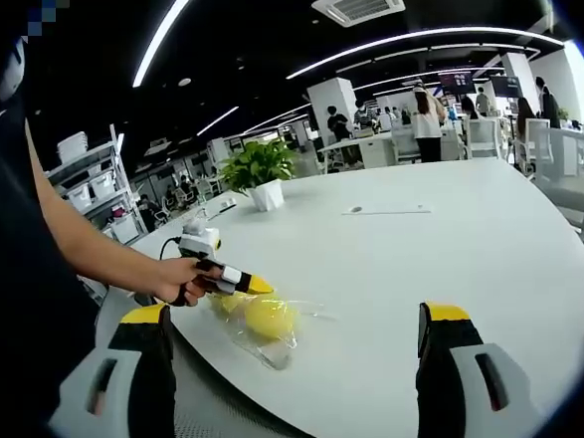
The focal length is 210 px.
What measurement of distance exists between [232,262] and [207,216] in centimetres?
79.9

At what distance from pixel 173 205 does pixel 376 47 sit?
6.681 m

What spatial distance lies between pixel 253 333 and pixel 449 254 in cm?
39.7

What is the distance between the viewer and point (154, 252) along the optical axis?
957mm

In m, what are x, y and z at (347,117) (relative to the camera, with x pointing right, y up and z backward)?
(1.524, 2.770, -5.147)

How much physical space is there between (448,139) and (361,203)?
8.494ft

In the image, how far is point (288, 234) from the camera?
662 mm

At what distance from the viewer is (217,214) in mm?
1262

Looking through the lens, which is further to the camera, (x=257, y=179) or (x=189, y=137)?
(x=189, y=137)

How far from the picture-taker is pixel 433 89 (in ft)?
15.054

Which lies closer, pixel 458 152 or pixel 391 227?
pixel 391 227

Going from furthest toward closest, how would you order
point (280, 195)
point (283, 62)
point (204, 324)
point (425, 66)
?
1. point (425, 66)
2. point (283, 62)
3. point (280, 195)
4. point (204, 324)

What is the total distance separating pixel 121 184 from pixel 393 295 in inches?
108.74

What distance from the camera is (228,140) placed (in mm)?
5500

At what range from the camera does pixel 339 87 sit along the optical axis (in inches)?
190.24

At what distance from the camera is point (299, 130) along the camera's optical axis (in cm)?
585.5

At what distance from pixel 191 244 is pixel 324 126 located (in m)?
5.976

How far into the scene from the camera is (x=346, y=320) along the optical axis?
0.295 metres

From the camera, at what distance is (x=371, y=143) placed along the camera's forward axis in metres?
2.951

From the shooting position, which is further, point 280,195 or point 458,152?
point 458,152

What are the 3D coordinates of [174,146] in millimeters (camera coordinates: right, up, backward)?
(-3451, 2094, -5203)

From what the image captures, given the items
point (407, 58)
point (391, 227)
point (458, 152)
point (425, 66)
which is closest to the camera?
point (391, 227)

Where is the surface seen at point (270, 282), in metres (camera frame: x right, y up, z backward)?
(-0.049, -0.142, -0.457)
